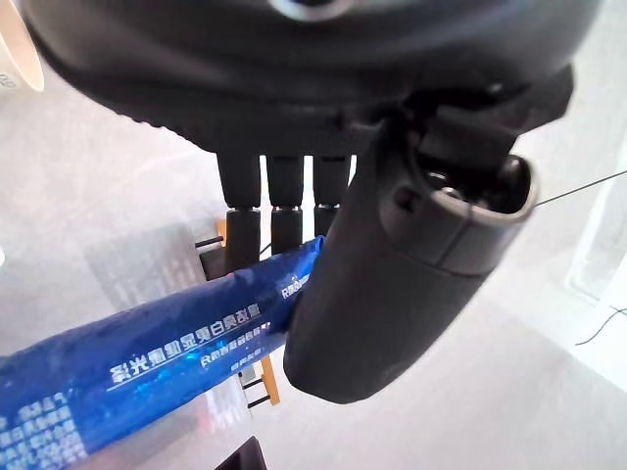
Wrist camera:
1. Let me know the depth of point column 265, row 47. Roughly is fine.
about 4 centimetres
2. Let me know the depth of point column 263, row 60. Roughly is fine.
about 4 centimetres
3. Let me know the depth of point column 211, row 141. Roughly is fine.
about 7 centimetres
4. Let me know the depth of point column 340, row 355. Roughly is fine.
about 8 centimetres
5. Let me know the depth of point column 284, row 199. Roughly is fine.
about 14 centimetres
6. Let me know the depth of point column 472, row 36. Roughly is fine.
about 4 centimetres
